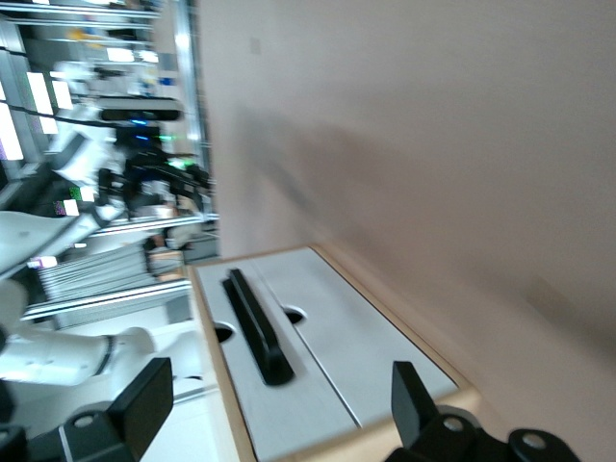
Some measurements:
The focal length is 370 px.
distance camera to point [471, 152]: 28 cm
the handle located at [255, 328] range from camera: 38 cm
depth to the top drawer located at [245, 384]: 32 cm
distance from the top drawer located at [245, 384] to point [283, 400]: 4 cm
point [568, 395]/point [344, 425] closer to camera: Point [568, 395]
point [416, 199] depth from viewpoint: 35 cm
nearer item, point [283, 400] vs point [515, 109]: Point [515, 109]
